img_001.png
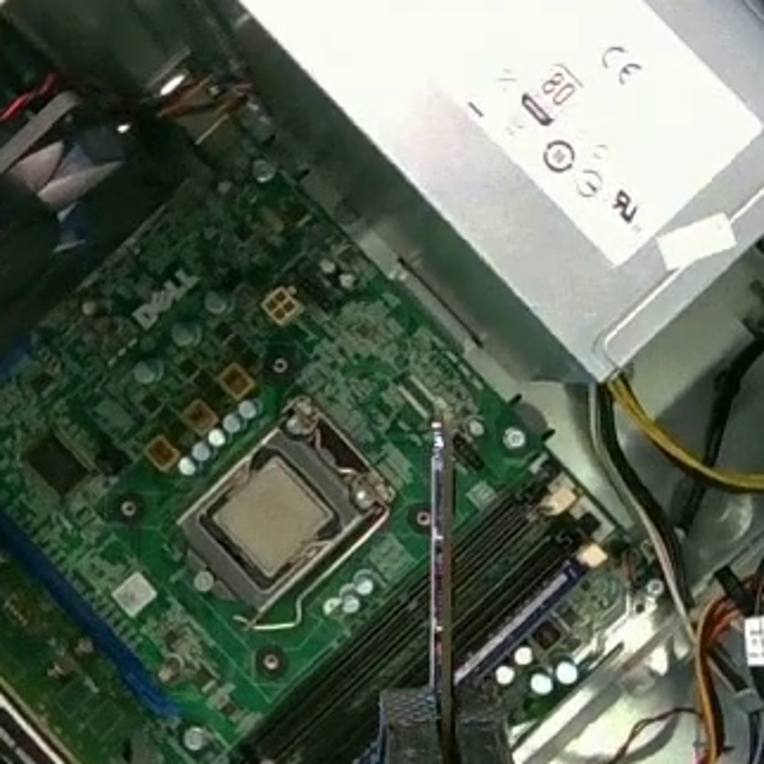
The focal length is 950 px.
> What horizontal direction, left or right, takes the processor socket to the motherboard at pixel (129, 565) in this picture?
left
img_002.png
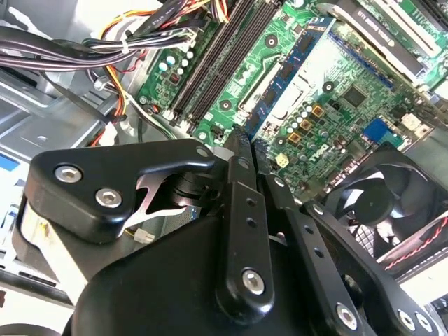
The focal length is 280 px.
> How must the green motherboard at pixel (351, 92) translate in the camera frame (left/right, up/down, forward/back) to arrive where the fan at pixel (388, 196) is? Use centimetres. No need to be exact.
right by 1, down by 10, back by 5
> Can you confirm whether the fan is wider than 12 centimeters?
no
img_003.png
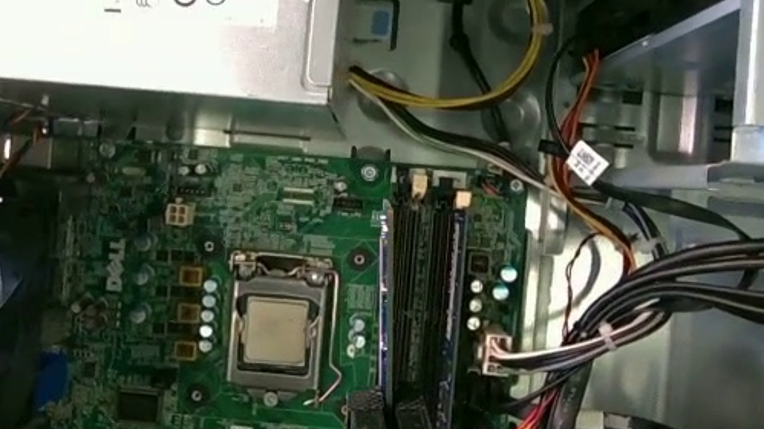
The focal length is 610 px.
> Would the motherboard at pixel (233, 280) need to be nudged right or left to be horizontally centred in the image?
right
